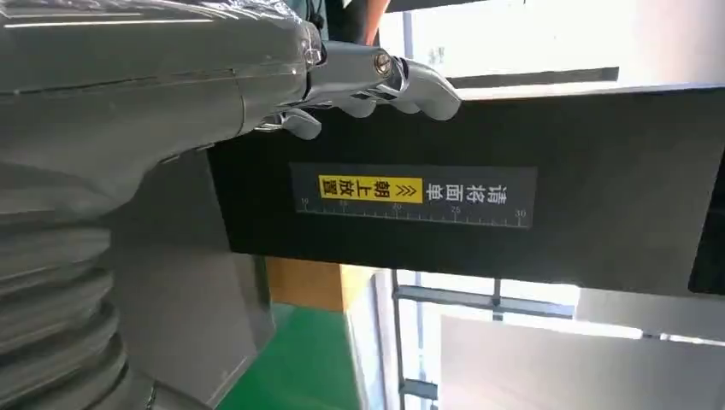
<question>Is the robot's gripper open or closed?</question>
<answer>Its fingers look partly curled, so it is neither fully open nor tightly closed.</answer>
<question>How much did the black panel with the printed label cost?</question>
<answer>The photo can't tell us what the black panel cost.</answer>
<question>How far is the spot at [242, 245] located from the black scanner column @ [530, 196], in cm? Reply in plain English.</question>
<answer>A straight line from the spot at [242, 245] to the black scanner column @ [530, 196] would be 25.3cm long.</answer>
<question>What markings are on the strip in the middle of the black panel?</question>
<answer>The strip has Chinese characters, some on a yellow background with arrows, and a ruler-like scale along one edge.</answer>
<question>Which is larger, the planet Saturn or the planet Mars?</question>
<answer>Saturn is much larger than Mars.</answer>
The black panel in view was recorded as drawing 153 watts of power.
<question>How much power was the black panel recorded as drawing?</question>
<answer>It was recorded as drawing 153 watts.</answer>
